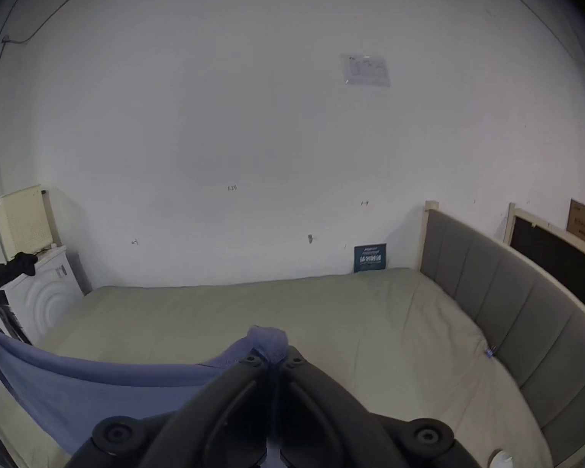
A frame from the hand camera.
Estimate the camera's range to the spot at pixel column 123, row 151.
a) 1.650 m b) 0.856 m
b
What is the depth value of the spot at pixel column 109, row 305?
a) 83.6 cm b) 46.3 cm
a
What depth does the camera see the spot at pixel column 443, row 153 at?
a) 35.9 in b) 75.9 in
a
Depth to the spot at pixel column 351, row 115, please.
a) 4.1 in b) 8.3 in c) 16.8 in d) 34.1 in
d
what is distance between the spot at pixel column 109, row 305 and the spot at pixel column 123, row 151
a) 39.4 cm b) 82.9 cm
b
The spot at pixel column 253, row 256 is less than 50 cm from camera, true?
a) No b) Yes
a
